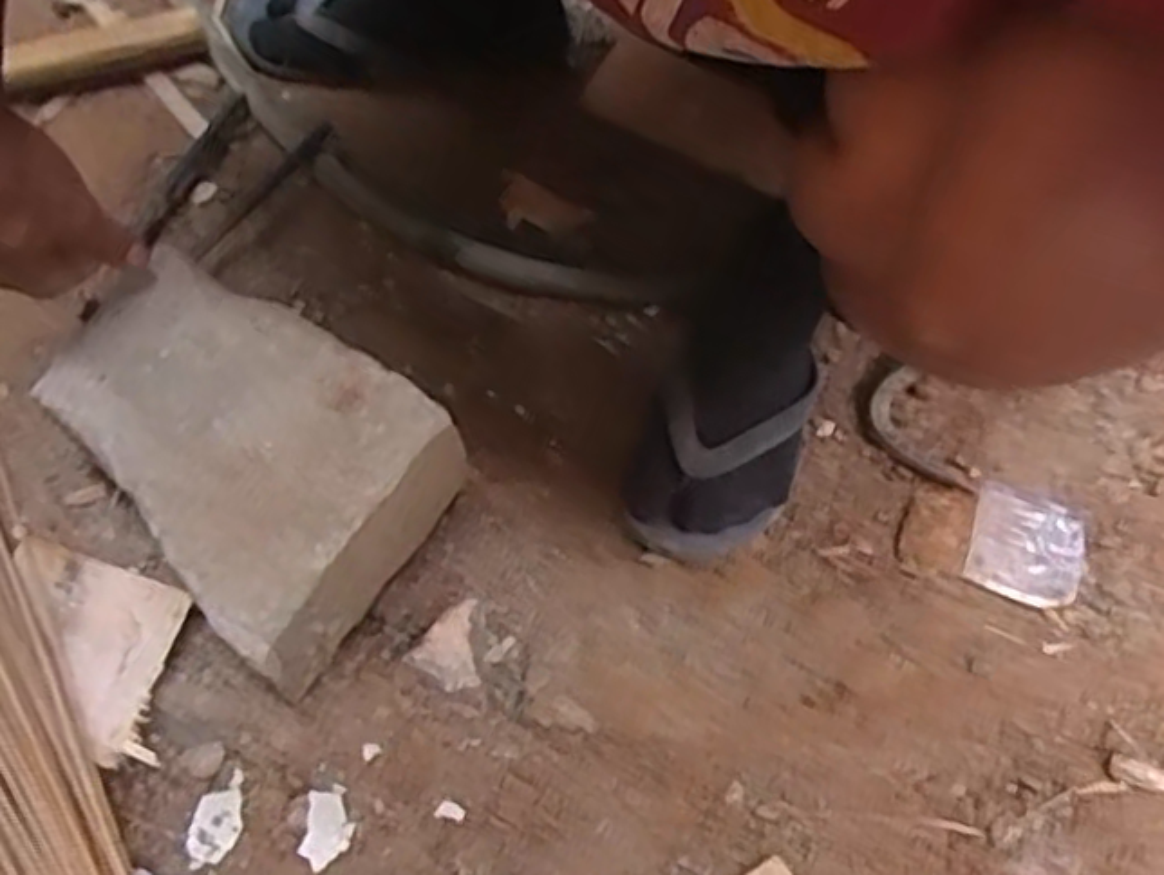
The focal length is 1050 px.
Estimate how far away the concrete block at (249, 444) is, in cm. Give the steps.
Edges: (95, 317), (391, 578)
Physical span: about 22.7 cm
Span in pixels = sqrt((391 - 95)^2 + (578 - 317)^2) = 395 px
Distance = focal length * physical span / span in pixels = 1050 * 22.7 / 395 = 60.3 cm
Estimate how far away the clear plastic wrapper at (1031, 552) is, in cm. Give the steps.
Edges: (971, 530), (1085, 568)
Physical span: about 7.8 cm
Span in pixels = sqrt((1085 - 971)^2 + (568 - 530)^2) = 120 px
Distance = focal length * physical span / span in pixels = 1050 * 7.8 / 120 = 68.2 cm
